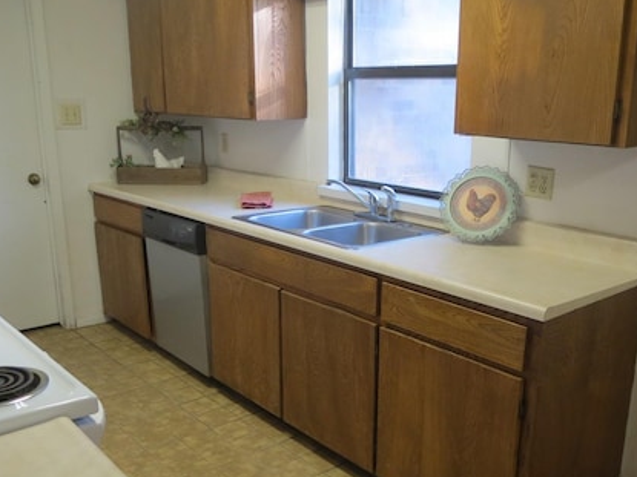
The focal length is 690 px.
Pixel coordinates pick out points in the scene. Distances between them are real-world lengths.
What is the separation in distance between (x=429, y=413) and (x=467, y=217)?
0.76m

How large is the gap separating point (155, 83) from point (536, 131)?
257cm

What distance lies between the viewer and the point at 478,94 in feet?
7.19

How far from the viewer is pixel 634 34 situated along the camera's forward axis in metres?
1.82

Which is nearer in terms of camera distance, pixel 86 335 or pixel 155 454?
pixel 155 454

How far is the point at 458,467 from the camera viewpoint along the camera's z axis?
209 cm

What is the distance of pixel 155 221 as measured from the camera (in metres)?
3.47

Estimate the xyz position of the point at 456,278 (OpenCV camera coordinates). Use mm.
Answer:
(415, 120, 2039)

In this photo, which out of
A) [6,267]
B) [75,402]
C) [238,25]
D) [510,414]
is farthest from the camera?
[6,267]

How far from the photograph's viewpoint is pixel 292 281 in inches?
105

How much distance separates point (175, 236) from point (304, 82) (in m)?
0.97

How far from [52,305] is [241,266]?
5.94 ft

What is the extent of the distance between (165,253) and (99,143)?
1.10 m

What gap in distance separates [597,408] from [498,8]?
1.27 m

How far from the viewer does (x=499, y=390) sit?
1.92 meters

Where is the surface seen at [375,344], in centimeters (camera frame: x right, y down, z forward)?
(19, 36, 232)

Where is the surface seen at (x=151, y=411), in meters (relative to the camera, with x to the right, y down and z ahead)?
(-0.76, 0.79, 3.10)

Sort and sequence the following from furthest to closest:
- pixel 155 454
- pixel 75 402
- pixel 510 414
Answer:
1. pixel 155 454
2. pixel 510 414
3. pixel 75 402

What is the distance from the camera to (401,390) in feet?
7.35

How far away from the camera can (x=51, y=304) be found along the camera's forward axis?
4.19 m

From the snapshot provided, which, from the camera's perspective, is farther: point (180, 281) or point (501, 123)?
point (180, 281)

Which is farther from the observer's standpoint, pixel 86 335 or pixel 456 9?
pixel 86 335

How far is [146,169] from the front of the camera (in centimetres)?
409
